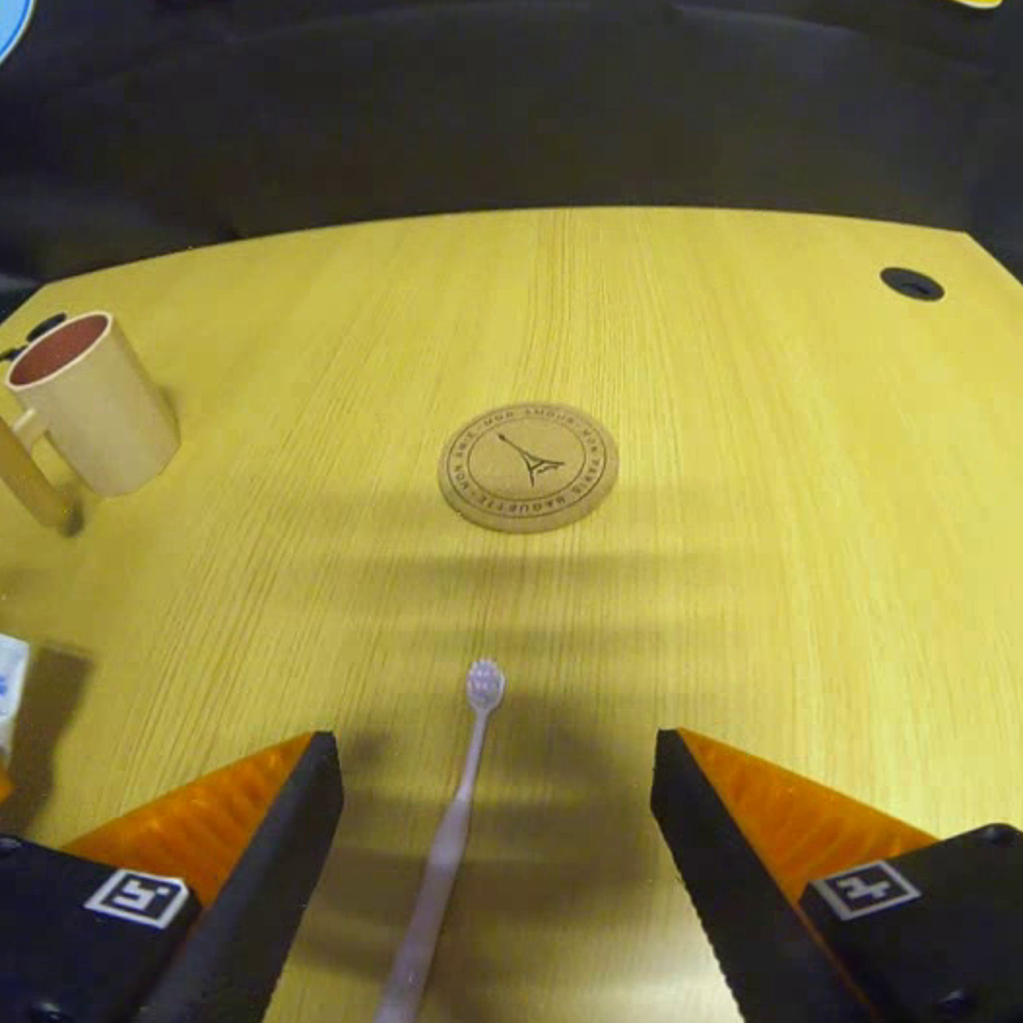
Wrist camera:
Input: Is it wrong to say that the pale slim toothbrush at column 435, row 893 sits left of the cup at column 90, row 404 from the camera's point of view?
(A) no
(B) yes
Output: (B) yes
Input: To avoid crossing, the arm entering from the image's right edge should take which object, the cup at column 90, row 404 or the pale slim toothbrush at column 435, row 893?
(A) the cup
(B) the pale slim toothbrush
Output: (B) the pale slim toothbrush
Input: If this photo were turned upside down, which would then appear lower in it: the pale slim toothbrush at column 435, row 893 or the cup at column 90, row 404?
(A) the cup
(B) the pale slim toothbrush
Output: (A) the cup
